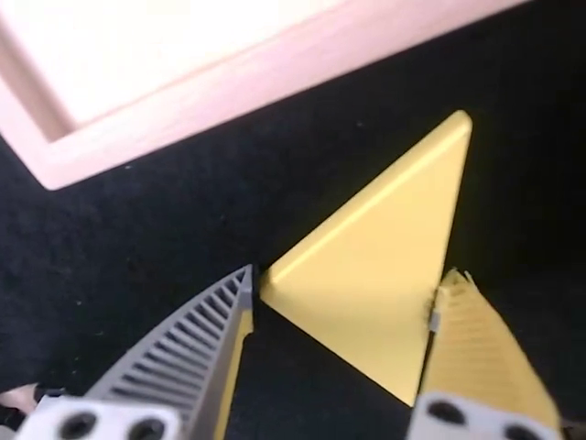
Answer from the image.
Question: Which one is closer to the lens, the surface at column 261, row 27 or the large yellow triangle at column 385, row 266, in this image?
Answer: The surface at column 261, row 27.

Question: Which one is closer to the lens, the surface at column 15, row 368 or the surface at column 152, row 134, in this image?
Answer: The surface at column 152, row 134.

Question: Which one is closer to the lens, the surface at column 197, row 29 or the surface at column 18, row 220, in this image?
Answer: The surface at column 197, row 29.

Question: Find the depth of the surface at column 396, row 121.
Answer: Roughly 3.8 inches.

Question: Estimate the camera's range to the surface at column 529, row 60.
Answer: Roughly 3.4 inches.

